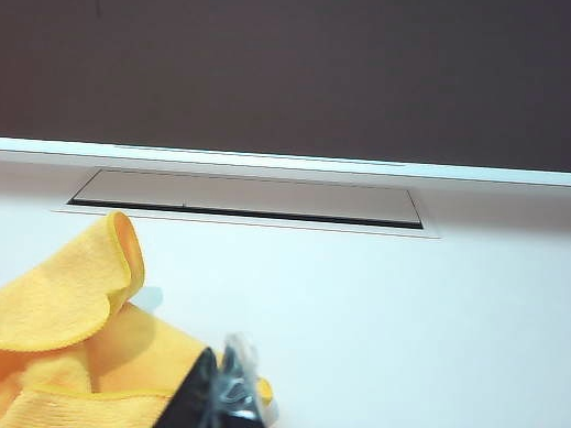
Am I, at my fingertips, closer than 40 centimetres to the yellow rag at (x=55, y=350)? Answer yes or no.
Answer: Yes
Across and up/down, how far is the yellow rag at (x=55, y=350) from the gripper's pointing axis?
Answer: Left 11.8 centimetres, down 16.5 centimetres
